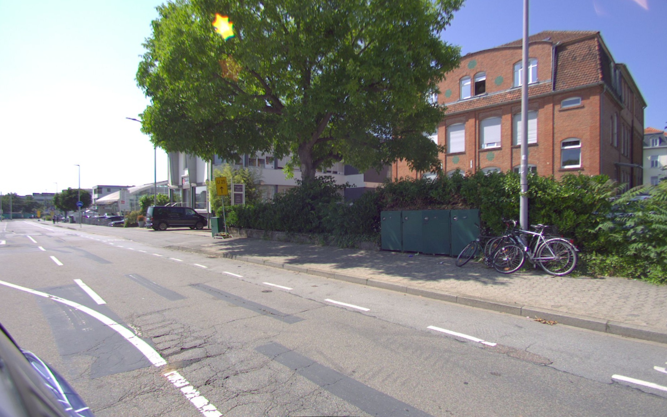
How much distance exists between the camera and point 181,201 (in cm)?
3609

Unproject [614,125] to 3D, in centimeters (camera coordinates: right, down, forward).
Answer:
(2231, -622, 2708)

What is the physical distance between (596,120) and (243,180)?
2621 centimetres

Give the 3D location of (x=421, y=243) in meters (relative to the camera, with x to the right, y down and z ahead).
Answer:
(2.69, 1.00, 9.94)

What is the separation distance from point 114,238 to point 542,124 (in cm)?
3176

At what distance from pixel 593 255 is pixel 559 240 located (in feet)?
2.62

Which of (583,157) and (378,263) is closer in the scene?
(378,263)

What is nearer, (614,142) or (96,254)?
(96,254)

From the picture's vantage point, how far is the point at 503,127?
27.5m

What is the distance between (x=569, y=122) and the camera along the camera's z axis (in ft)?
79.5

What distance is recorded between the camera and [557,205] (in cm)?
733

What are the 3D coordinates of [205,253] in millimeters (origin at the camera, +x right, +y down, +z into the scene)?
(-4693, 1727, 13279)

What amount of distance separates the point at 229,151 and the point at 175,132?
3.66m

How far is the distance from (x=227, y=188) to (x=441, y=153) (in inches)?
406

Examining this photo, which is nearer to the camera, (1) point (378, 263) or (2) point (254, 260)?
(1) point (378, 263)

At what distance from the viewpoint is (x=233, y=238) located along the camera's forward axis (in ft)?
57.9

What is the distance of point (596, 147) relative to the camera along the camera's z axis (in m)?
23.1

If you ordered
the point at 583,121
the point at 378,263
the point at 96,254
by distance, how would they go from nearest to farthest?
the point at 378,263, the point at 96,254, the point at 583,121

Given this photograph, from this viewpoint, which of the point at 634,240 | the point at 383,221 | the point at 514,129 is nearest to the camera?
the point at 634,240

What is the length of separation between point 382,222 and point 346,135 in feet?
13.7

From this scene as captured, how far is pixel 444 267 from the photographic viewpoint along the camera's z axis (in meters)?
8.31

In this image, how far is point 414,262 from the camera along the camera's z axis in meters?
9.02

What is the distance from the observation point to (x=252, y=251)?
13.2 metres
